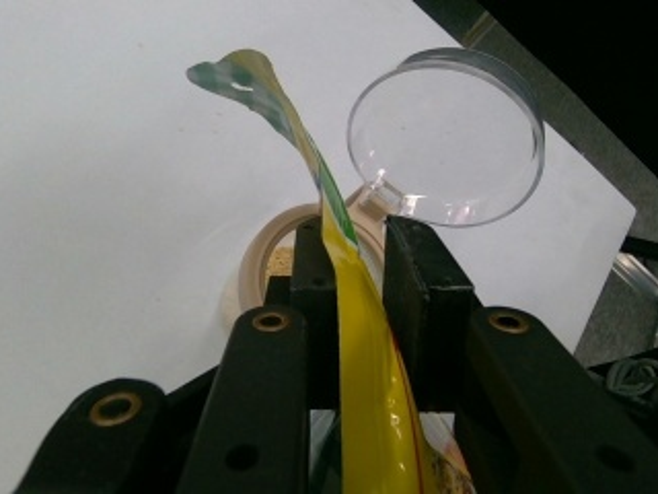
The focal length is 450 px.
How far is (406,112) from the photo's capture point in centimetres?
19.0

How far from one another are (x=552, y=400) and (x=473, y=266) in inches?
12.03

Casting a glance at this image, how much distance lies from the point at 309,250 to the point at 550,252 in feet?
1.11

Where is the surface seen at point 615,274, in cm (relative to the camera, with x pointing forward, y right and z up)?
(140.3, 89.1, -8.7)

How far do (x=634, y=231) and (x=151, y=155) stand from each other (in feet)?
5.45

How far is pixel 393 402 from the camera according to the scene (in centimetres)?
7.6

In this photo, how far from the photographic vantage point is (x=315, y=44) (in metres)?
0.36

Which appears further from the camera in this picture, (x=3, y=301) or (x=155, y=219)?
(x=155, y=219)

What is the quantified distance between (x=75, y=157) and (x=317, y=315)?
254 mm

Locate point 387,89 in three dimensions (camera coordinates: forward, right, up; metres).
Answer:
(0.176, 0.023, 0.062)

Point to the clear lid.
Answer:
[445,134]

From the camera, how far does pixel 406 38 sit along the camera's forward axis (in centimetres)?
39.3

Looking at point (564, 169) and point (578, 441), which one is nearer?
point (578, 441)

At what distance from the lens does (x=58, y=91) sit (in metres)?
0.28

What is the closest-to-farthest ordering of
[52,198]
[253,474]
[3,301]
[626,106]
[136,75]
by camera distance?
[253,474], [3,301], [52,198], [136,75], [626,106]

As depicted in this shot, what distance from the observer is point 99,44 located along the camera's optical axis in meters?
0.30

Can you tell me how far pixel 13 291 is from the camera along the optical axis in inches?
9.55

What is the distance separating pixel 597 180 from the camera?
0.42 metres
